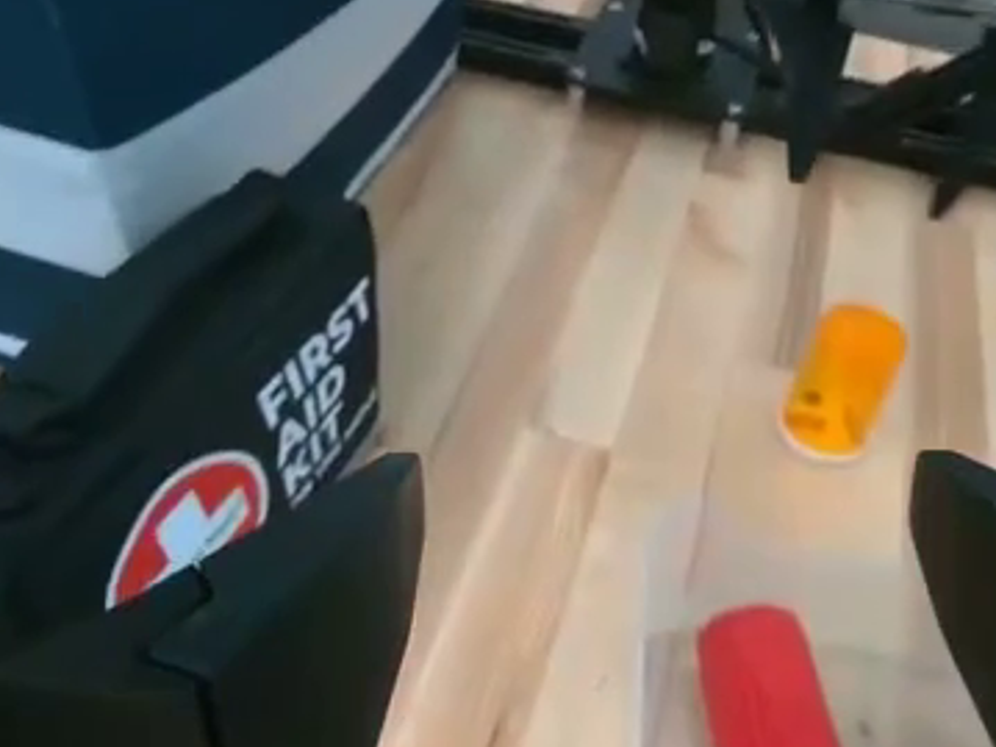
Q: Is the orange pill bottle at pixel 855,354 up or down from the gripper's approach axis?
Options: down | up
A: down
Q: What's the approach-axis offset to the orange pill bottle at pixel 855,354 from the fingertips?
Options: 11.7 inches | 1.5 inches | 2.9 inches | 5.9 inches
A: 11.7 inches
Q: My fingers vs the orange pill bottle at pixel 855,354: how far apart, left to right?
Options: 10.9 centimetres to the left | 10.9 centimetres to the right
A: 10.9 centimetres to the right
